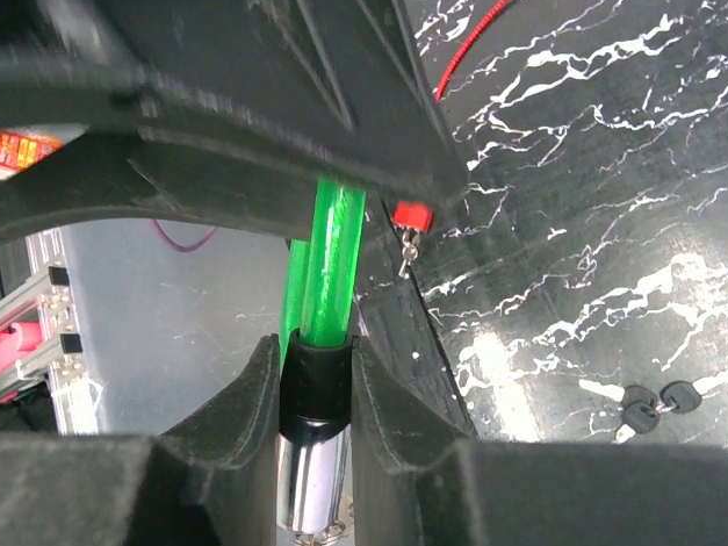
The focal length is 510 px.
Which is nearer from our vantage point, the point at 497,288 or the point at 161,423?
the point at 497,288

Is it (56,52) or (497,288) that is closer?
(56,52)

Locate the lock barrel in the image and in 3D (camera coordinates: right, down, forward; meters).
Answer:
[310, 485], at (-0.015, 0.058, 0.135)

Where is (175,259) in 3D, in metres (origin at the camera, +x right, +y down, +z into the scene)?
(-0.245, -0.017, 0.639)

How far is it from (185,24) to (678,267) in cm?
42.2

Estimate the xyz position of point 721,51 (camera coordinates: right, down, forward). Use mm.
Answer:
(275, -171, 410)

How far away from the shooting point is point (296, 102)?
10.0 centimetres

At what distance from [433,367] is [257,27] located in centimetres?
41.8

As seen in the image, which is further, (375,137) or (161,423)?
(161,423)

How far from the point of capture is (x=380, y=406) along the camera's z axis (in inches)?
3.58

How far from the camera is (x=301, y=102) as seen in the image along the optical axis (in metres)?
0.101

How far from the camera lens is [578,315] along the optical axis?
0.433 m

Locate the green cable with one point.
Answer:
(332, 252)

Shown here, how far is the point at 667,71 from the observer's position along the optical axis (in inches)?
16.68

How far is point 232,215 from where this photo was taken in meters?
0.160

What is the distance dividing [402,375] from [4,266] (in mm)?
2302

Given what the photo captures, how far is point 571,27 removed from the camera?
459 mm

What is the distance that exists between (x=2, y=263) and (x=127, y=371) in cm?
194.9

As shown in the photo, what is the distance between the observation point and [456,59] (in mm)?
497
